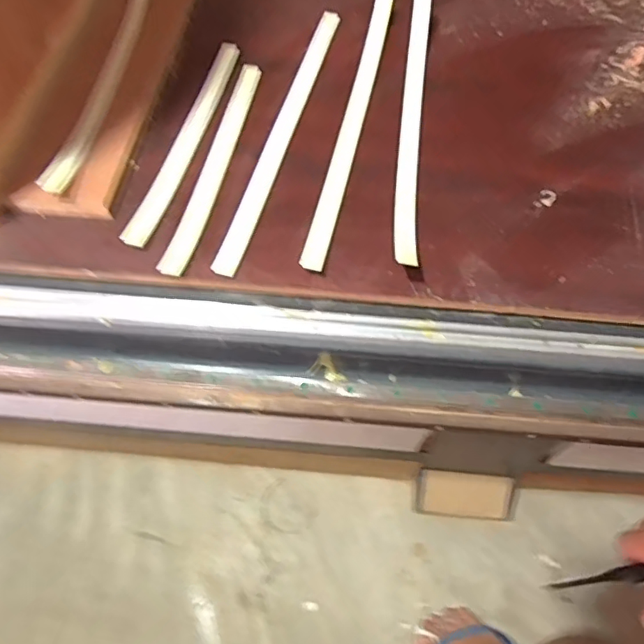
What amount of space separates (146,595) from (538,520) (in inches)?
33.33

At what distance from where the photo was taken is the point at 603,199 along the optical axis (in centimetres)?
68.7

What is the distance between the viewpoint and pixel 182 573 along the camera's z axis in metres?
1.128

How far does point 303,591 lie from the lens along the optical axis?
110.3 cm

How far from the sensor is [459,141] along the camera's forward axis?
726mm

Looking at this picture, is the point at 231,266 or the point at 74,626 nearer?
the point at 231,266

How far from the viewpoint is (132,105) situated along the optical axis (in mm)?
748

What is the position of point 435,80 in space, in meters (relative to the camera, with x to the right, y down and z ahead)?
(0.168, -0.360, 0.782)

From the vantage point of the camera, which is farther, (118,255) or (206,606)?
(206,606)

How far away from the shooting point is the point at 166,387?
70.6 centimetres

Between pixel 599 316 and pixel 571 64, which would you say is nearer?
pixel 599 316

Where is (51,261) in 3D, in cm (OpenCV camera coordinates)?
(-32.9, -7.3, 65.2)

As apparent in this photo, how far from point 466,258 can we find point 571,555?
87.6 centimetres

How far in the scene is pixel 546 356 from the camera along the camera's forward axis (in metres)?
0.659

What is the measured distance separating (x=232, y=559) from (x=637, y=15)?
1.284 m

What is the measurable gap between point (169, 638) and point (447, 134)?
1.053 m

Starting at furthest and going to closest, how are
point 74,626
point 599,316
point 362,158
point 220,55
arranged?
1. point 74,626
2. point 220,55
3. point 362,158
4. point 599,316

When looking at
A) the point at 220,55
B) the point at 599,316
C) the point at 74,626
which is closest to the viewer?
the point at 599,316

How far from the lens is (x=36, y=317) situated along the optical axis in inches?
26.76

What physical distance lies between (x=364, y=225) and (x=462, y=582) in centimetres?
83.6

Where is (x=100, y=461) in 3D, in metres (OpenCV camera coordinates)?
(-0.496, 0.312, 1.214)

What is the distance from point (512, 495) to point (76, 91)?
43.63 inches

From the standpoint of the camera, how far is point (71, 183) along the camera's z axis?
0.669 m
